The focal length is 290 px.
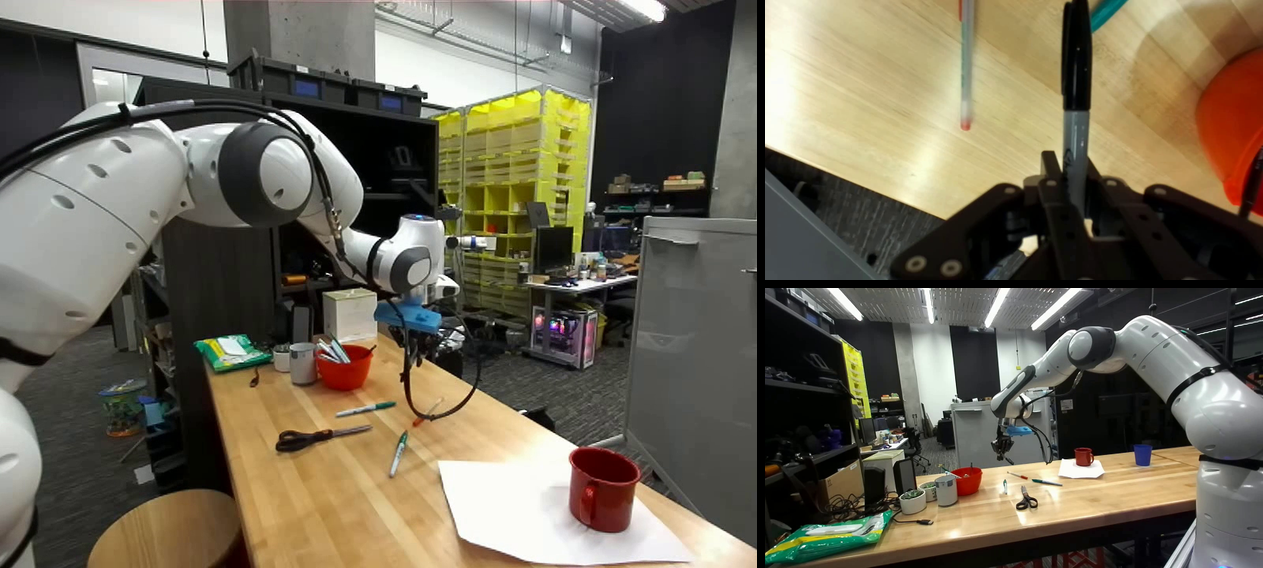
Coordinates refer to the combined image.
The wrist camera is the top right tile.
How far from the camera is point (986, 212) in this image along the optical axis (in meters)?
0.105

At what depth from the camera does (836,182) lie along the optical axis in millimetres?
1519

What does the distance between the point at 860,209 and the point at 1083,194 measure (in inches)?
71.80

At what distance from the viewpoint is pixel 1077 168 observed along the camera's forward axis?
0.140 meters

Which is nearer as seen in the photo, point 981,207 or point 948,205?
point 981,207

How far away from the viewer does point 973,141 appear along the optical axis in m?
0.261

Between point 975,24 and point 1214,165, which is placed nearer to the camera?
point 975,24

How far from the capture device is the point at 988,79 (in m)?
0.229

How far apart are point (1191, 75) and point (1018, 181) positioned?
0.183m

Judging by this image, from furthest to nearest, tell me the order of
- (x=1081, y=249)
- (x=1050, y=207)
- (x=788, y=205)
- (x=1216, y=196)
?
(x=788, y=205) → (x=1216, y=196) → (x=1050, y=207) → (x=1081, y=249)

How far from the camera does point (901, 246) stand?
1.902 m

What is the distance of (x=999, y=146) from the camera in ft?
0.875

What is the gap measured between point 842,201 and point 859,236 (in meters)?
0.338

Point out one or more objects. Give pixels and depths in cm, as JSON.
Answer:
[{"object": "marker", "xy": [1077, 65], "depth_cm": 13.1}, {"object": "red pen", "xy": [966, 74], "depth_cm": 22.0}, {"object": "bowl", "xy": [1228, 112], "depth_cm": 21.0}]

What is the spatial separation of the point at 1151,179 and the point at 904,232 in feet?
5.941

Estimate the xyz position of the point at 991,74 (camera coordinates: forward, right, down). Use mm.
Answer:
(226, -18, -53)

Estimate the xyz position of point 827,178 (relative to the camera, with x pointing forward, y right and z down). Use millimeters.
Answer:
(1496, -980, 199)

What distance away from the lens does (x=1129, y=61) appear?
230 mm
